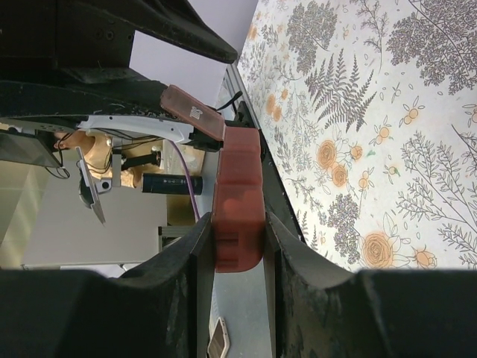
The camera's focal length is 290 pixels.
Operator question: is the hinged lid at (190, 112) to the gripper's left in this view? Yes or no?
Yes.
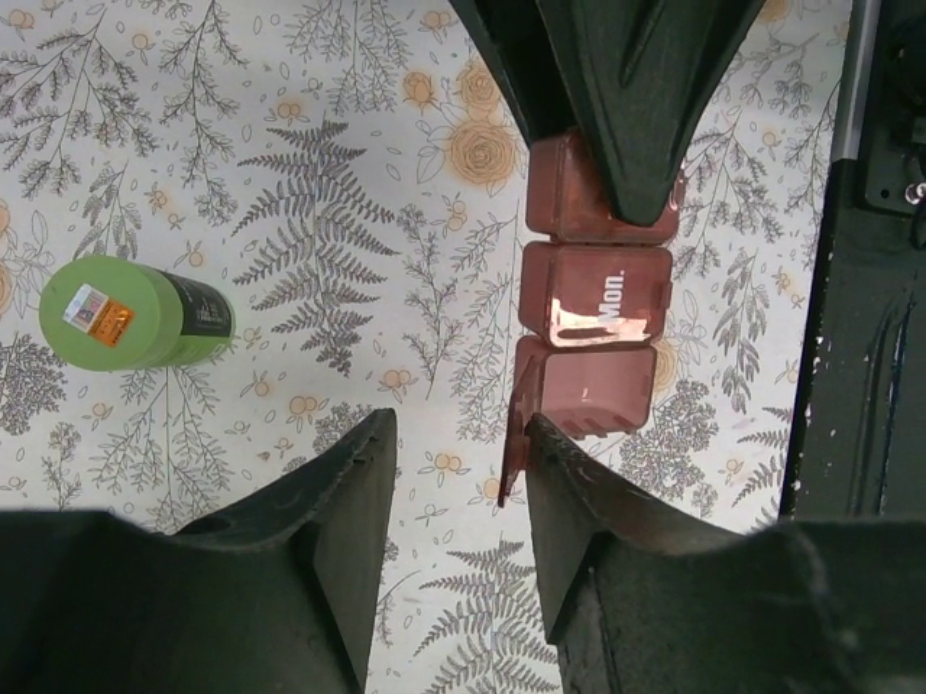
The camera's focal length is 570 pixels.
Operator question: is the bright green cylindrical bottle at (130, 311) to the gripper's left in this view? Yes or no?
Yes.
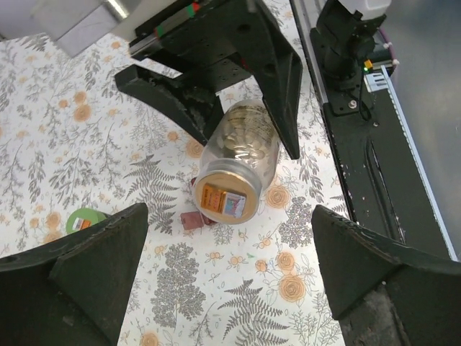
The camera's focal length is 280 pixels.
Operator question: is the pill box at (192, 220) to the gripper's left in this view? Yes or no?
Yes.
